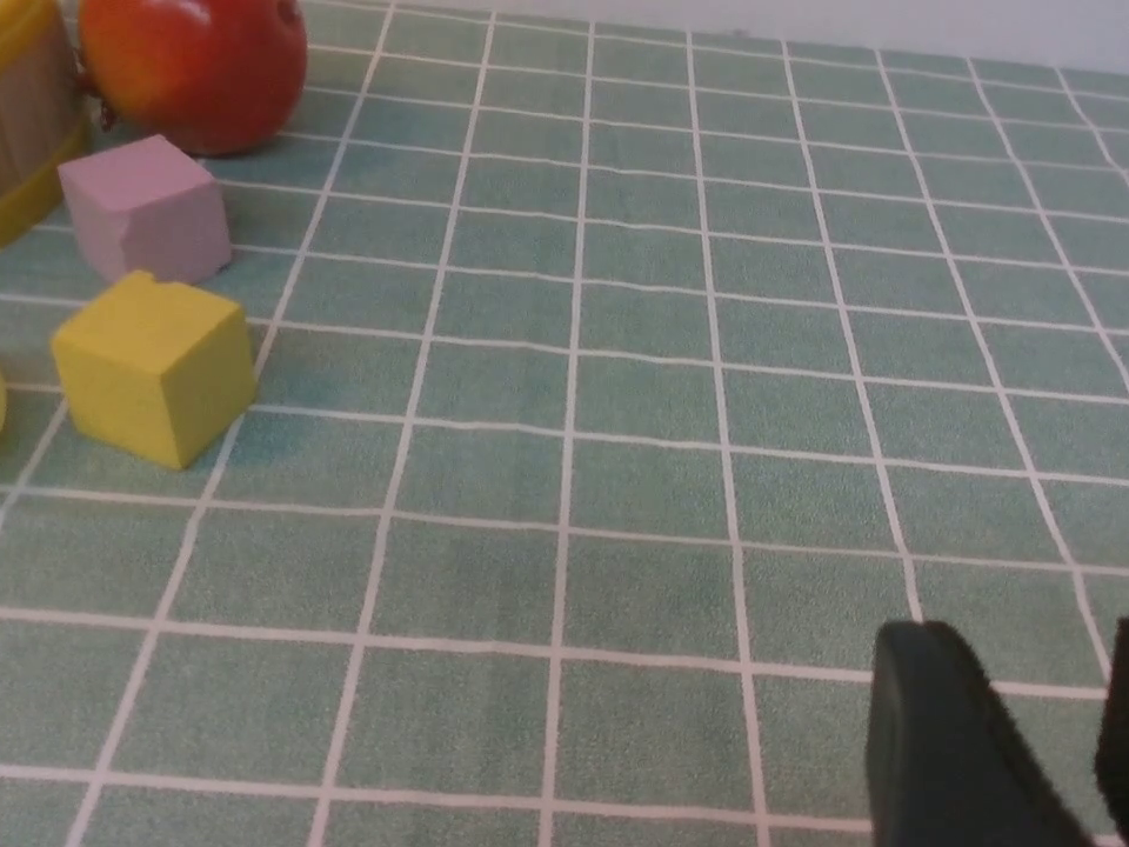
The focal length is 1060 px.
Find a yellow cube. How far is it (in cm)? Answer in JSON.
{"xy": [151, 351], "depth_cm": 27.7}
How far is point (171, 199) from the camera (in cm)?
33.1
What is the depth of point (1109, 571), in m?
0.30
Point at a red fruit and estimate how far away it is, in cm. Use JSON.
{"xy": [193, 62], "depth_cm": 36.6}
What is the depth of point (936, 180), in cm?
45.5
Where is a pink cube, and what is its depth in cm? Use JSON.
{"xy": [146, 207], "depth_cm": 32.6}
